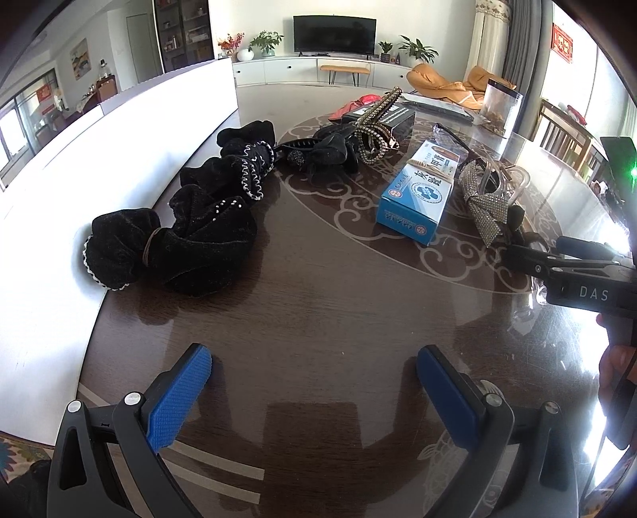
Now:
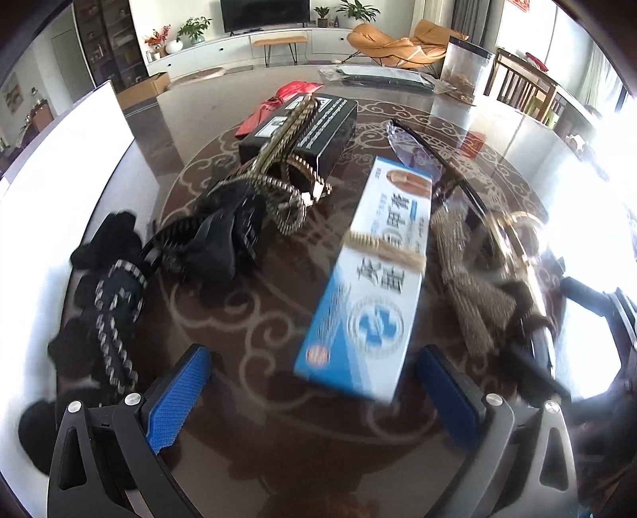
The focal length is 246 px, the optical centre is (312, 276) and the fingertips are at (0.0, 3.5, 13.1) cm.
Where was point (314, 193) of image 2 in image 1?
[389, 143]
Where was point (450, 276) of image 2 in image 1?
[469, 196]
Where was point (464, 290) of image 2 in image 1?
[477, 202]
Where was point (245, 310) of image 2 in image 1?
[341, 191]
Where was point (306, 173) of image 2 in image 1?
[386, 133]
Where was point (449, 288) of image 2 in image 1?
[468, 204]
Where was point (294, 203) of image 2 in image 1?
[378, 143]
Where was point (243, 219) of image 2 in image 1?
[348, 144]
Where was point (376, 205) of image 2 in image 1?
[424, 155]
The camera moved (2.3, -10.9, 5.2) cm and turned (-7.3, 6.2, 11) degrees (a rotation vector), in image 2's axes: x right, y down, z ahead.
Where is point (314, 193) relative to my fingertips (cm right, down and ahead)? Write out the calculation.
Same point in image 1: (389, 143)
Lens distortion: too large to triangulate
Depth: about 12.7 cm
Right of the camera: about 0.1 cm
Down from the camera: about -4.5 cm
Offset = (right, down, depth) - fingertips = (0.1, -4.5, 12.7) - (0.0, 3.5, 13.1) = (0.1, -8.0, -0.4) cm
Between the fingers? no
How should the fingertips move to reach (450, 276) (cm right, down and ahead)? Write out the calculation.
Same point in image 1: (469, 196)
Lens distortion: too large to triangulate
Depth: about 11.6 cm
Right of the camera: about 7.4 cm
Down from the camera: about 0.0 cm
Offset = (right, down, depth) - fingertips = (7.4, 0.0, 11.6) - (0.0, 3.5, 13.1) = (7.4, -3.5, -1.5) cm
Between the fingers? no
